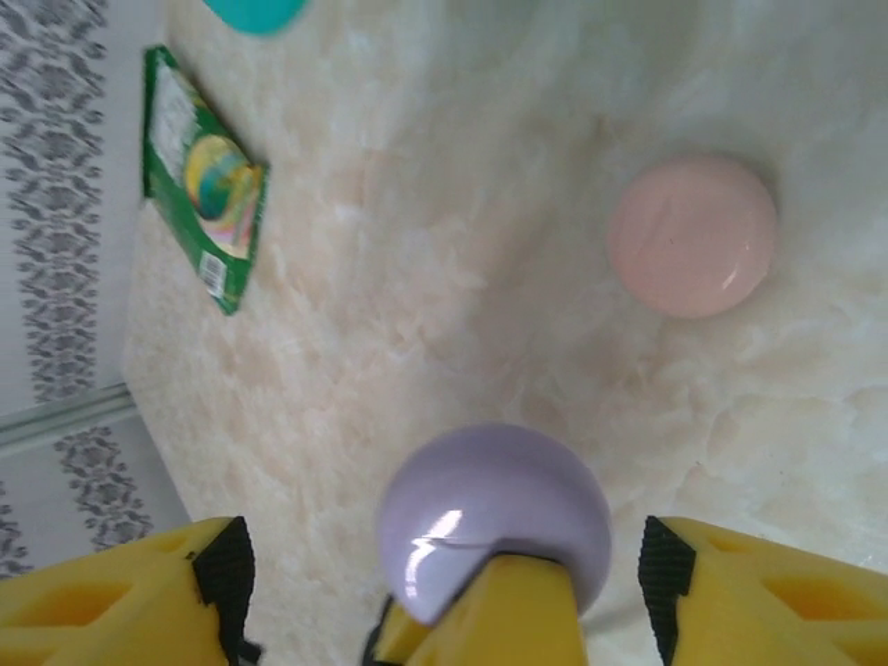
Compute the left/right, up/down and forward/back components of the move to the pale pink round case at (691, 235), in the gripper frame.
2.8 inches right / 1.2 inches up / 3.4 inches forward.
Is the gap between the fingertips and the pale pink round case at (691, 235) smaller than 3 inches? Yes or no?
No.
